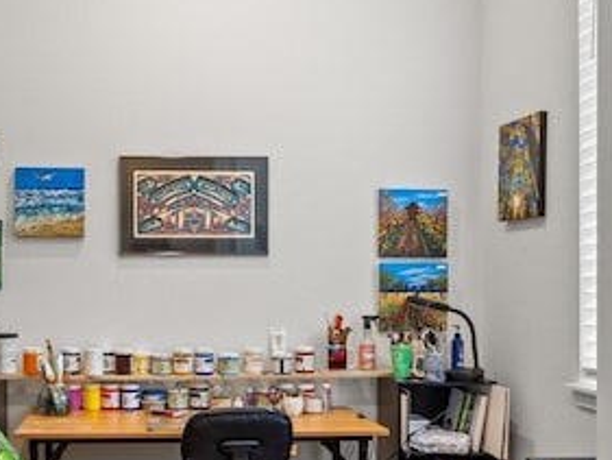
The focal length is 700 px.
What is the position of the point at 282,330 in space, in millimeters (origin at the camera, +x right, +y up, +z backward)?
(-124, -478, -3358)

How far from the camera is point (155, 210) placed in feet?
10.7

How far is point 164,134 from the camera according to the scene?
3.32 meters

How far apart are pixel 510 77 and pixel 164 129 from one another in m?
1.57

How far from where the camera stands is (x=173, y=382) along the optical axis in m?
3.20

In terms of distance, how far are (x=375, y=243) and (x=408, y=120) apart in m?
0.61

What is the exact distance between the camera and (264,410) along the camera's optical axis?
262cm

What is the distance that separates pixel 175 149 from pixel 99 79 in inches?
19.3

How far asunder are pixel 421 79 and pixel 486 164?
1.68 ft

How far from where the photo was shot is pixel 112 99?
129 inches

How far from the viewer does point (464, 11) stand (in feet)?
12.2

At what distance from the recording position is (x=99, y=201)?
322 centimetres

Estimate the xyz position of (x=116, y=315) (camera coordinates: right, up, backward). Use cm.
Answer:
(-89, -40, -320)

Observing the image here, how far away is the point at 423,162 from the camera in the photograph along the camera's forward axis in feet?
11.9

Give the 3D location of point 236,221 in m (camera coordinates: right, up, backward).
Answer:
(-0.34, 0.04, -3.34)

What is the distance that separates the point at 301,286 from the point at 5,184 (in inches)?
58.8

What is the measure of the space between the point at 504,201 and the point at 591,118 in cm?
57

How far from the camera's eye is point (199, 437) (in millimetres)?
2522
